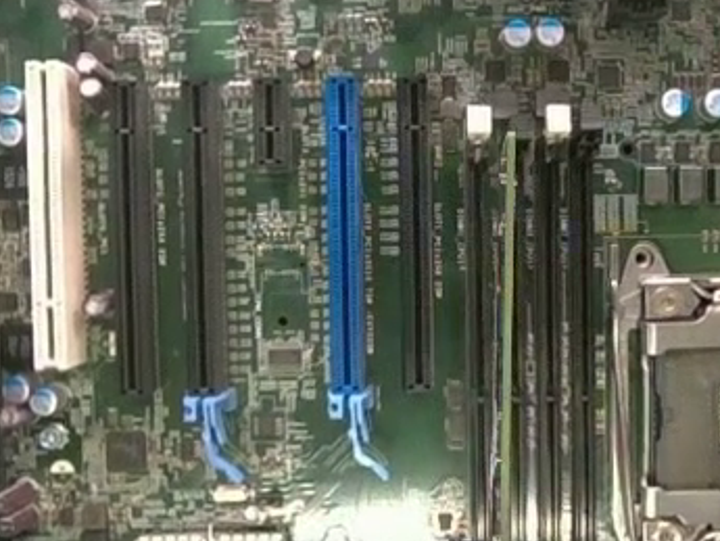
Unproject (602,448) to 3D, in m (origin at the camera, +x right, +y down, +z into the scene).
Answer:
(0.072, 0.053, 0.240)

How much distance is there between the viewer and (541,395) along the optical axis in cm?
24.0

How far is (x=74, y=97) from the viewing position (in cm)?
24.5

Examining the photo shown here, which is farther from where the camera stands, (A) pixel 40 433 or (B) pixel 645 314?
(A) pixel 40 433

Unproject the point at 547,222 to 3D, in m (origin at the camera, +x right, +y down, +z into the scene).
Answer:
(0.056, -0.014, 0.238)

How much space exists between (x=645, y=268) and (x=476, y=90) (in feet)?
0.238

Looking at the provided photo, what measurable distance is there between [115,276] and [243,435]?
59 millimetres

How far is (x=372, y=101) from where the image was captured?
0.798 feet

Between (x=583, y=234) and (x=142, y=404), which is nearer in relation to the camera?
(x=583, y=234)

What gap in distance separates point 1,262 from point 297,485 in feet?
0.358

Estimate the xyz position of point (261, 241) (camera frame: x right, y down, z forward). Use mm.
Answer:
(-28, -9, 248)

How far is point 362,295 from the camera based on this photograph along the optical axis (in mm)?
241

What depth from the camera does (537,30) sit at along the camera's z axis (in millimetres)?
231

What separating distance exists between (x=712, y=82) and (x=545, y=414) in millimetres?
111

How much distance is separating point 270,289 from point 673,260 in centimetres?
12.0

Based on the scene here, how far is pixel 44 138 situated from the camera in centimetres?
24.0

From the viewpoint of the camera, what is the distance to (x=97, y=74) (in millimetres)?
242

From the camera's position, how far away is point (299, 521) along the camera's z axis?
0.250 meters

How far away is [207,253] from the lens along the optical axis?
24.7 centimetres

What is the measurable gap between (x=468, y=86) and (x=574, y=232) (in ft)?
0.175
